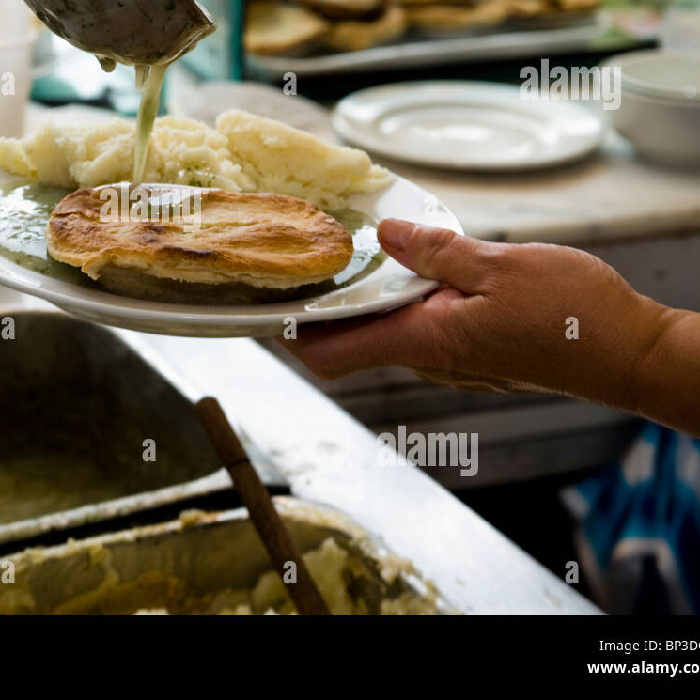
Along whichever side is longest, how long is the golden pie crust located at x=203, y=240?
around 0.138 metres

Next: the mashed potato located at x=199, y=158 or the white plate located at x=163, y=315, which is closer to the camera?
the white plate

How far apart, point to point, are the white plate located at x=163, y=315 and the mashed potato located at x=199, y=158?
around 0.154 metres

